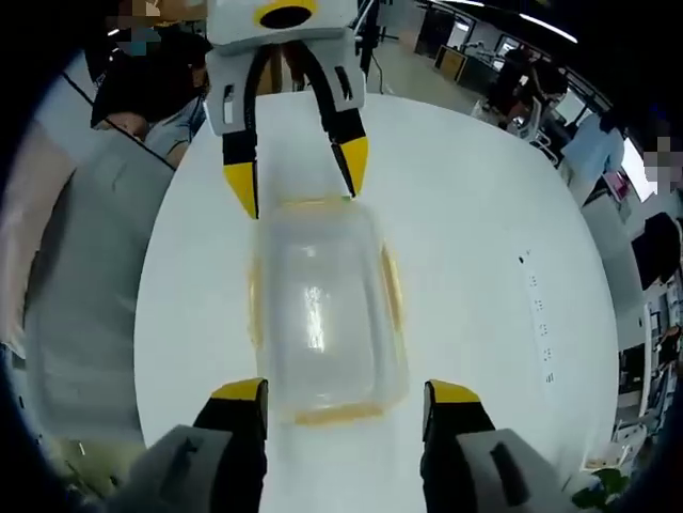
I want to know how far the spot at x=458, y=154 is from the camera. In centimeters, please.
Its depth is about 37.8 centimeters.
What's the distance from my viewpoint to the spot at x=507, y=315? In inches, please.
About 10.0 inches from the camera.
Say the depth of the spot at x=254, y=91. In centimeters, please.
10.3 centimeters or so.
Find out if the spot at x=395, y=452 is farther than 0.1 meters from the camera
yes
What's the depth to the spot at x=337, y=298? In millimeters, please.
I'd say 239 millimeters.
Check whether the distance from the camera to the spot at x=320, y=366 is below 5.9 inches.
no
